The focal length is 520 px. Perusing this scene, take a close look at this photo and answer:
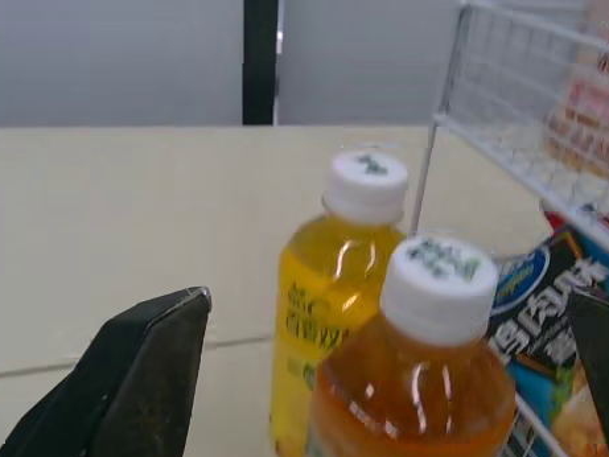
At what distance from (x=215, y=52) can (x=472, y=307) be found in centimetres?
71.1

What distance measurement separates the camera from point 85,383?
0.218 feet

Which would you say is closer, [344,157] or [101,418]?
[101,418]

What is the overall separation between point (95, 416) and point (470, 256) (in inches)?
4.13

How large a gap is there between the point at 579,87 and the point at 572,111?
0.011 metres

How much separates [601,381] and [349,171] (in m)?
0.114

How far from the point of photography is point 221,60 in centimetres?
77.0

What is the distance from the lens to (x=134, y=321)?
0.258ft

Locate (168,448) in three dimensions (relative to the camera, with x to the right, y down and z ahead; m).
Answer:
(-0.020, 0.033, 0.078)

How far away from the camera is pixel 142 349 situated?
7.2 centimetres

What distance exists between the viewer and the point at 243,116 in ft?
2.620

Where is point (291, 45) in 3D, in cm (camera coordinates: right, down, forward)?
(-1.8, -27.6, 80.1)

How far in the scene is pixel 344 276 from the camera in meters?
0.187

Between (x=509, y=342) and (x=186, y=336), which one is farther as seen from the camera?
(x=509, y=342)

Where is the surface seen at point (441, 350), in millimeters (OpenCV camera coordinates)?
(37, 33, 135)

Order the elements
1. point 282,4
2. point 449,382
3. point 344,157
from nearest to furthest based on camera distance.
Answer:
point 449,382 → point 344,157 → point 282,4

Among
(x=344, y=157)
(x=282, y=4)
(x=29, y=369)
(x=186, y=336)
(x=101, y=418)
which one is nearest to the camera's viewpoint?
(x=101, y=418)

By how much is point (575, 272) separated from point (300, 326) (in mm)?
134

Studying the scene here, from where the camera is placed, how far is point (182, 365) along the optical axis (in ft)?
0.285

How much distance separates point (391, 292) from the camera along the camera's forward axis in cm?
13.5

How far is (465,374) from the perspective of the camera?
0.141 metres

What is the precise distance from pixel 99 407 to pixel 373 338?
9.8cm

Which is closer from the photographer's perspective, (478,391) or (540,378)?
(478,391)
